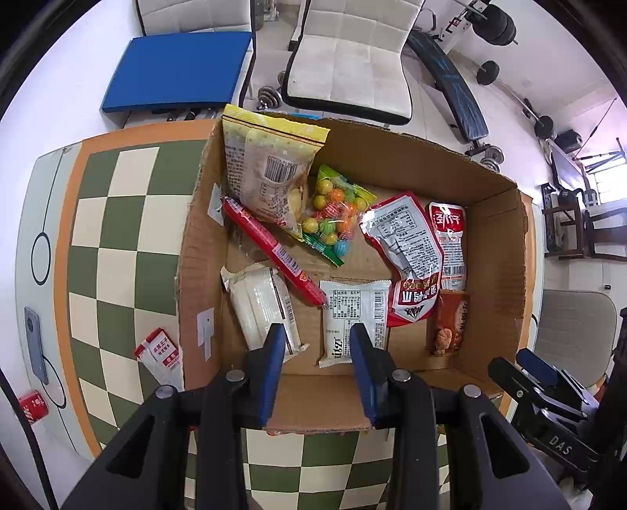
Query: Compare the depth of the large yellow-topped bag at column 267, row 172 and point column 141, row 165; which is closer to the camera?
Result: large yellow-topped bag at column 267, row 172
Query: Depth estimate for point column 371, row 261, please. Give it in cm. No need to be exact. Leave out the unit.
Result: 28
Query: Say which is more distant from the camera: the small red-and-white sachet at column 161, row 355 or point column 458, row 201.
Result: point column 458, row 201
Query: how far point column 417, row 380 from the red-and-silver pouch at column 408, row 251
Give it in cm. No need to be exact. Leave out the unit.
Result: 22
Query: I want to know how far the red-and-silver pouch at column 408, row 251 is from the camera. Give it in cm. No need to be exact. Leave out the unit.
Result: 27
